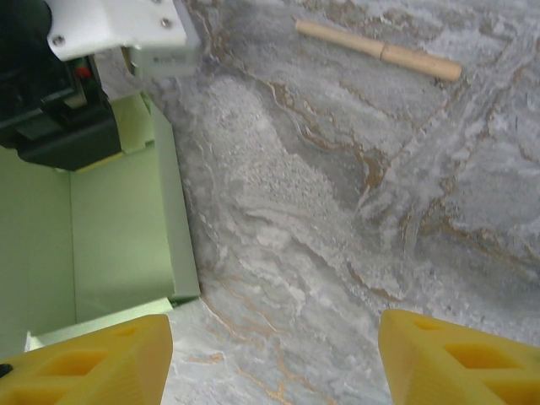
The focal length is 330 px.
how far to the tan wooden stick from the fingertips
No need to be exact.
Answer:
238 mm
